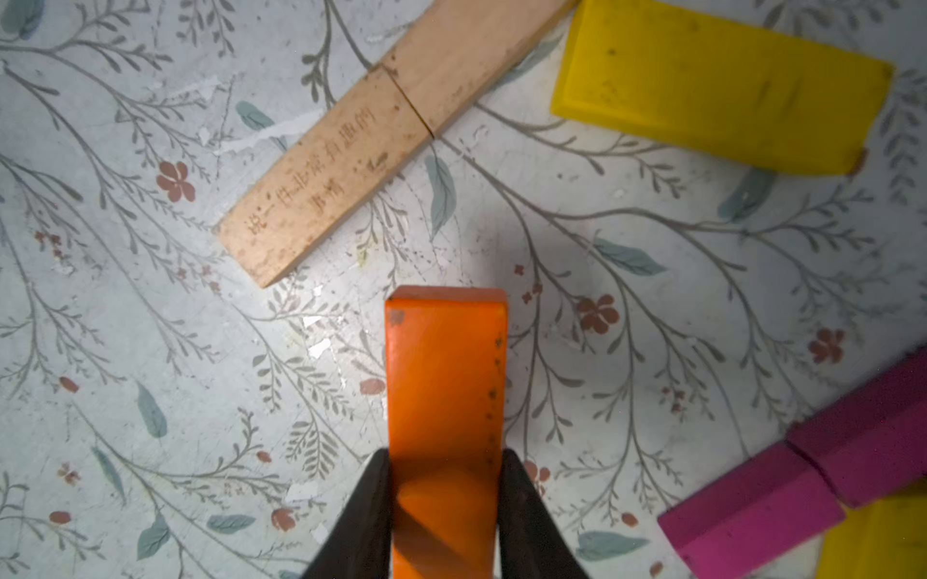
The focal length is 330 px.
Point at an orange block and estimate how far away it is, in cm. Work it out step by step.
Pixel: (445, 324)
Edge pixels: (388, 432), (501, 432)
Size in the image = 501 - 388 = 113 px
Physical size ≈ 3.0 cm
Depth = focal length × physical size / size in the image = 330 × 3.0 / 113 = 8.8 cm
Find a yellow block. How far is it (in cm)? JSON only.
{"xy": [681, 77], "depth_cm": 9.5}
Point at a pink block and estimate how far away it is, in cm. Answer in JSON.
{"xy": [767, 505], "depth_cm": 12.8}
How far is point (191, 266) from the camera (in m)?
0.127
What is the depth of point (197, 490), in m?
0.152
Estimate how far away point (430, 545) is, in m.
0.090
